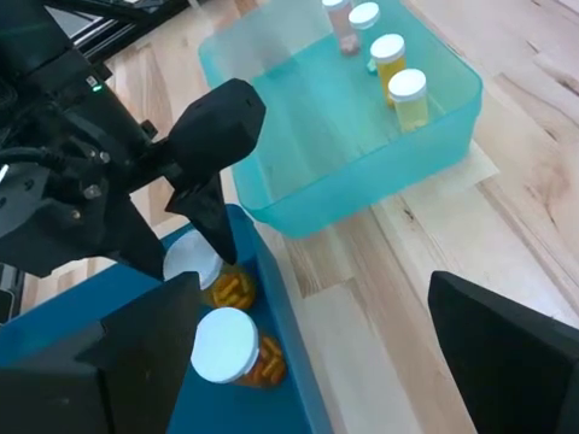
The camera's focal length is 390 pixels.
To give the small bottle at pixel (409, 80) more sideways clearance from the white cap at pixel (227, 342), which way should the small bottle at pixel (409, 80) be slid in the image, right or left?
right
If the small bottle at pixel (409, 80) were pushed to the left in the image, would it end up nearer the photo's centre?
yes
